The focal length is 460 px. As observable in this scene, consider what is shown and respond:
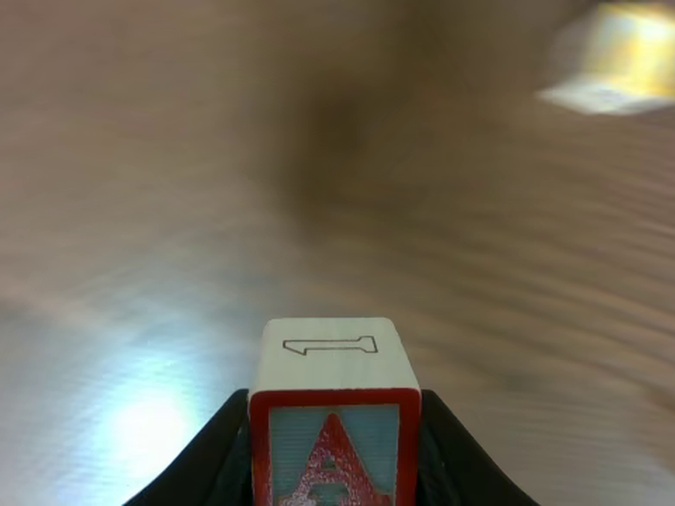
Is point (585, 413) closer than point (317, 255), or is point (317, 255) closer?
point (317, 255)

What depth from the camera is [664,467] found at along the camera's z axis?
9.00 inches

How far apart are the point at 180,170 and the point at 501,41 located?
148 millimetres

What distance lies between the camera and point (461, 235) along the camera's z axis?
203 millimetres

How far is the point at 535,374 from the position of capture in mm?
214

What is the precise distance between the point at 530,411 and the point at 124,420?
183mm

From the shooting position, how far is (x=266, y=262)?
19.2 cm

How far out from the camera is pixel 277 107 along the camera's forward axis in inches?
7.39

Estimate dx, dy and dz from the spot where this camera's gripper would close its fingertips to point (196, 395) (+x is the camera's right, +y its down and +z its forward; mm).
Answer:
(-58, 27, 98)

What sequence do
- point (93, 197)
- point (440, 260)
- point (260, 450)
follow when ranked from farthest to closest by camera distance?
point (440, 260) → point (93, 197) → point (260, 450)

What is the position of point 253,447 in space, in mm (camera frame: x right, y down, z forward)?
(-14, 32, 75)

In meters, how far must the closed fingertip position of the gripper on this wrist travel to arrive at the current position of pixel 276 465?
0.021

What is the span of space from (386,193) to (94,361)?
141 millimetres

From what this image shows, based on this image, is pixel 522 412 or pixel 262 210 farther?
pixel 522 412

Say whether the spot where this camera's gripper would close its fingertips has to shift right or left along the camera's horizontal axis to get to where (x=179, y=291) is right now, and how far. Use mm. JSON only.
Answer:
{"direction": "left", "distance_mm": 63}

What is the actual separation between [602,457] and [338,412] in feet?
0.689

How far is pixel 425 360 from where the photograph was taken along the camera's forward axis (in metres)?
0.206

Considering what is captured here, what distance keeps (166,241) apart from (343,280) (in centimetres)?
7.5

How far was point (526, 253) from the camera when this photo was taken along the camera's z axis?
0.208 meters

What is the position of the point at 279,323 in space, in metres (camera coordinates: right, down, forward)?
(-0.013, 0.015, 0.099)

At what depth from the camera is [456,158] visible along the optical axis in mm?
200

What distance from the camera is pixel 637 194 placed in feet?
0.701

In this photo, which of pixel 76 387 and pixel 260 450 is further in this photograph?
pixel 76 387

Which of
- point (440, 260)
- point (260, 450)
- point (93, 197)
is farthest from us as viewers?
point (440, 260)

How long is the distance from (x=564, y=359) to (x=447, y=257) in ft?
0.251

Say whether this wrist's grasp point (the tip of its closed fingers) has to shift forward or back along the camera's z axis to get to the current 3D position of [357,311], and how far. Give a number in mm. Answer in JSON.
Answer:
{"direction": "forward", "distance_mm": 105}

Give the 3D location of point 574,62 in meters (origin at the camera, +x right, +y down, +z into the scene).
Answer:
(0.106, -0.085, 0.204)
